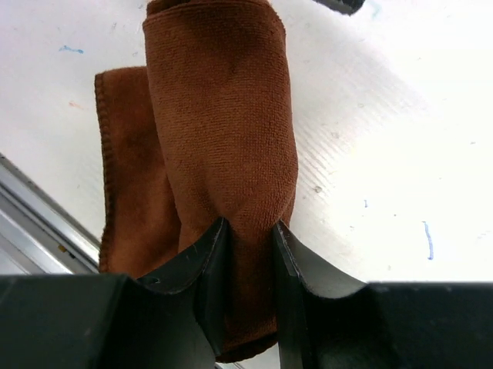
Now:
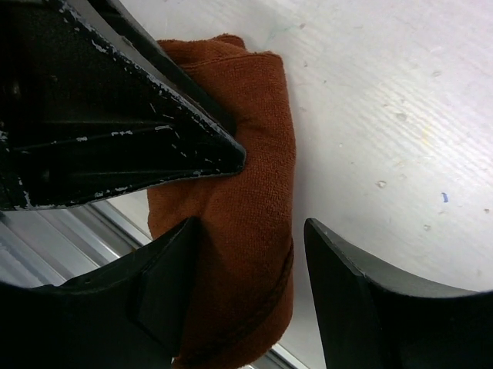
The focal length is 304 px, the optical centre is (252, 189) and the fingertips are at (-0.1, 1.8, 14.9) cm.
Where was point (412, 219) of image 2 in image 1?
[340, 221]
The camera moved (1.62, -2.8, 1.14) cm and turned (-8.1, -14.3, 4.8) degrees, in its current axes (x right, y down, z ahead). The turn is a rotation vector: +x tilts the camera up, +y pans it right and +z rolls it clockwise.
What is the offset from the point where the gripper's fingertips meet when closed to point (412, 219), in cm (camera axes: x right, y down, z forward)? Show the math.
In image 1: (340, 221)
Lens distortion: small
With the camera's turn undone = (340, 221) rotated by (8.1, 14.3, -4.8) degrees = (431, 167)
Disparity in y = 167 - 219 = -52 px
Pixels from centre = 167 - 189 = -22 px
Depth = (focal length * move down - pixels from centre * move ahead) / disparity = (304 * (-2.8) - (-22) * 1.14) / (-52) = (-851.2 - (-25.08)) / (-52) = -826.12 / (-52) = 15.9 cm
Right of the camera = (x - centre x) * depth / focal length = (412 - 252) * 15.9 / 304 = 8.4 cm
Down from the camera = (y - centre y) * depth / focal length = (219 - 189) * 15.9 / 304 = 1.6 cm
From the fingertips = (right, down, depth) - fingertips = (8.4, 1.6, 15.9) - (-0.1, 1.8, 14.9) = (8.5, -0.2, 1.0) cm
Between the fingers? no
